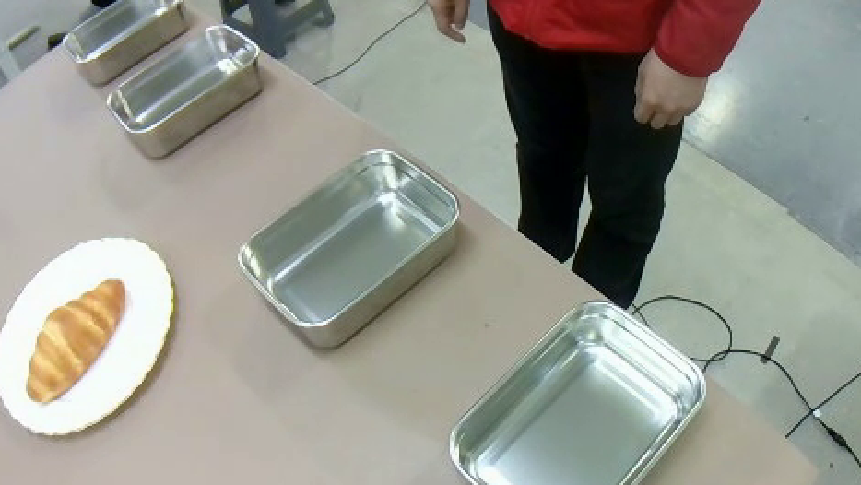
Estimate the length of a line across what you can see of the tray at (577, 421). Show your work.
True span ≈ 13.0 cm
Opposite edges: (518, 365), (642, 478)
Span in pixels = sqrt((642 - 518)^2 + (478 - 365)^2) = 168 px
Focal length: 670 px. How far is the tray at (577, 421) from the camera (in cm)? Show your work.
Depth = focal length * true span / span in pixels = 670 * 13.0 / 168 = 51.8 cm
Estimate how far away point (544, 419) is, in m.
0.547
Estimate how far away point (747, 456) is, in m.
0.531
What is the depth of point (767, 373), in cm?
157.0
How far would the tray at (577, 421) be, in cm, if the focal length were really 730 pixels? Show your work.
Depth = focal length * true span / span in pixels = 730 * 13.0 / 168 = 56.5 cm
